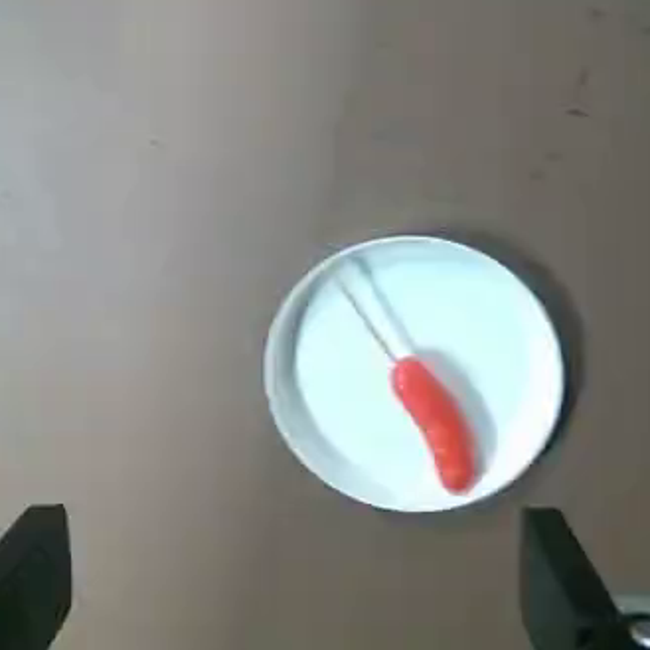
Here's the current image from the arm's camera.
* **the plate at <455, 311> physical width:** 185 millimeters
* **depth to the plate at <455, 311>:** 476 millimeters
